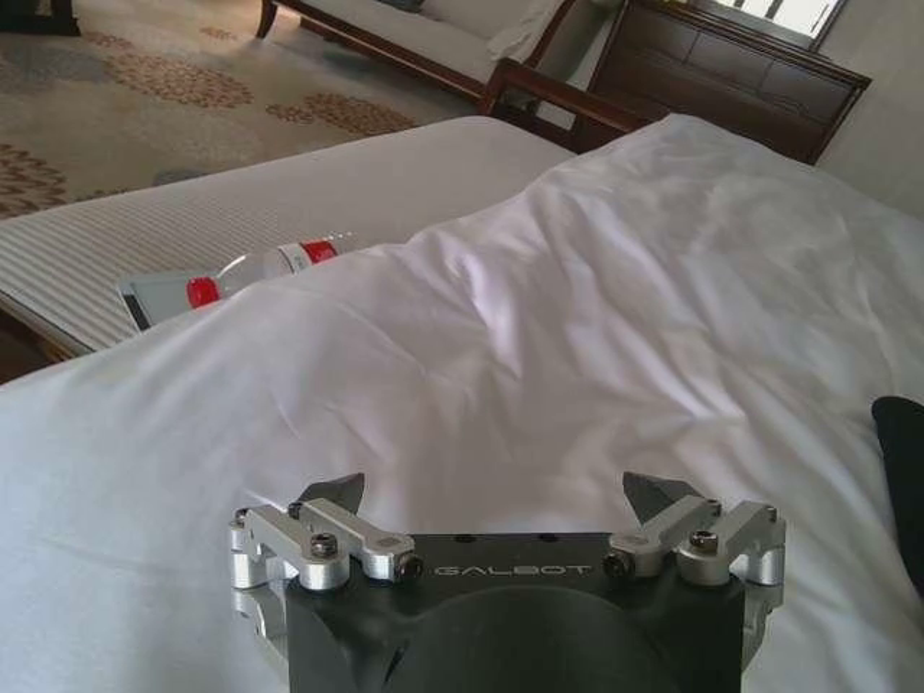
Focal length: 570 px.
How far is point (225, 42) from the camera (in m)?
2.941
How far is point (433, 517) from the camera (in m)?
0.231
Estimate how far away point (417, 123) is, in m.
2.830
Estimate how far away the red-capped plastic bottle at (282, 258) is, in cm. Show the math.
Real size ≈ 18.8 cm
Endpoints: (186, 294), (352, 234)
Apparent size = sqrt((352 - 186)^2 + (294 - 234)^2) = 177 px
Depth = focal length * real size / apparent size = 570 * 18.8 / 177 = 60.5 cm
